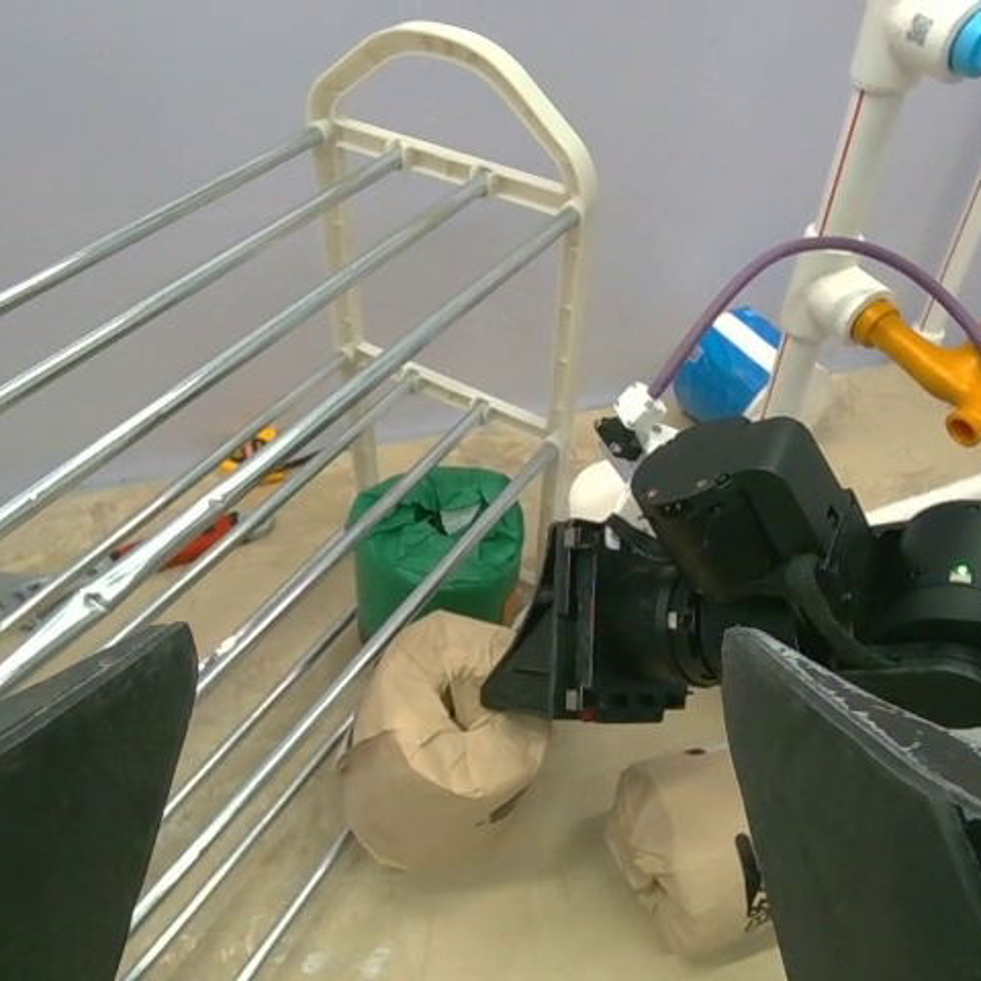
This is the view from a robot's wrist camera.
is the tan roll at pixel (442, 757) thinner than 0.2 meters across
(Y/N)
Y.
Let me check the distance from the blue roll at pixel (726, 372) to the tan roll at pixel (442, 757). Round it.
48 centimeters.
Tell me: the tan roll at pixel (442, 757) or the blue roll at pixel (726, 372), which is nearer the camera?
The tan roll.
